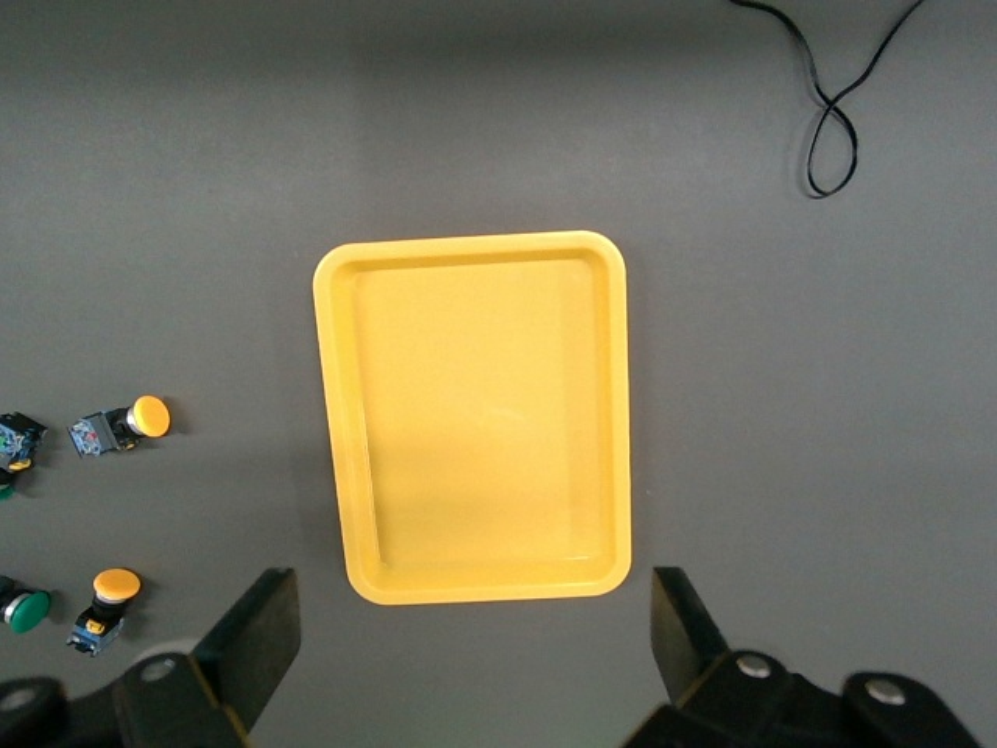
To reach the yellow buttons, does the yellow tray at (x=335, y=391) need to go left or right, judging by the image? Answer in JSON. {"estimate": "left"}
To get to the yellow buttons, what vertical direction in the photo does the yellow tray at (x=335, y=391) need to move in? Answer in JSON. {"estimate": "down"}
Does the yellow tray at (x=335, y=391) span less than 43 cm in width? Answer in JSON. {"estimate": true}
